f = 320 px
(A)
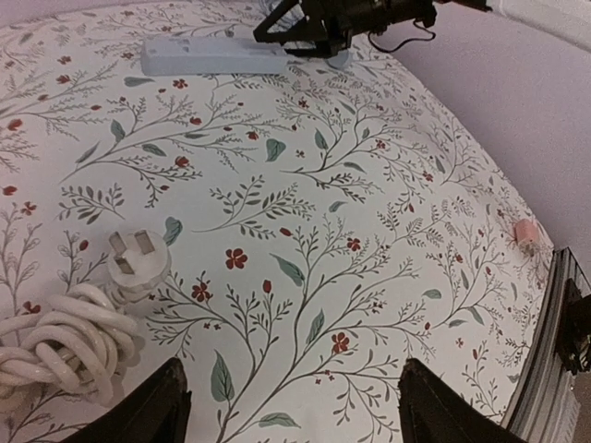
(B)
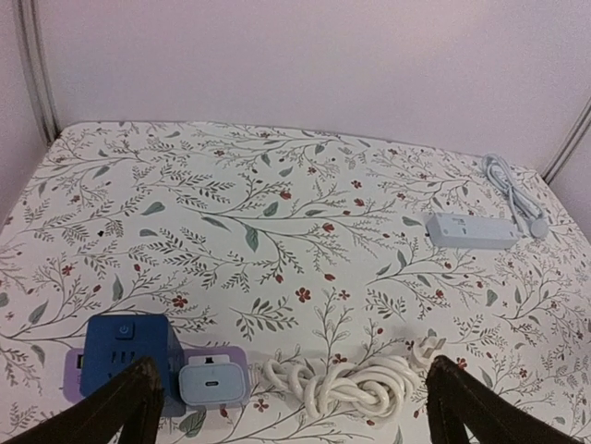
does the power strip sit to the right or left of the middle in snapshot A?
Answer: left
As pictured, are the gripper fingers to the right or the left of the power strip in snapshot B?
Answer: left
